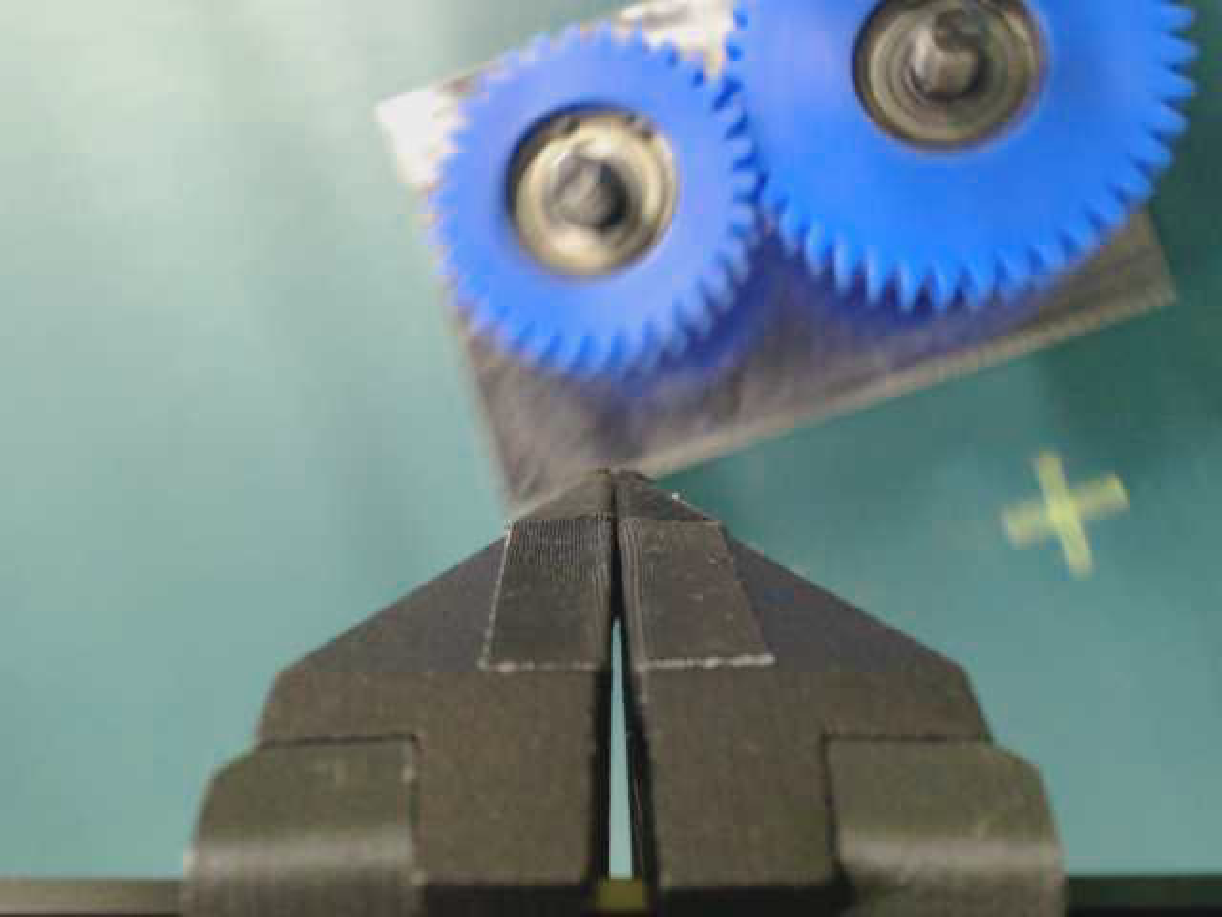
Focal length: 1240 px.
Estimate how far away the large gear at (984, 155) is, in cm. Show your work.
Physical size ~ 7.2 cm
Endpoints: (758, 155), (1171, 155)
Size in pixels = 1171 - 758 = 413 px
Distance from the camera = focal length * physical size / size in pixels = 1240 * 7.2 / 413 = 21.6 cm
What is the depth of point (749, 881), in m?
0.077
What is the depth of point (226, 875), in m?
0.079
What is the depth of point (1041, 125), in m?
0.220
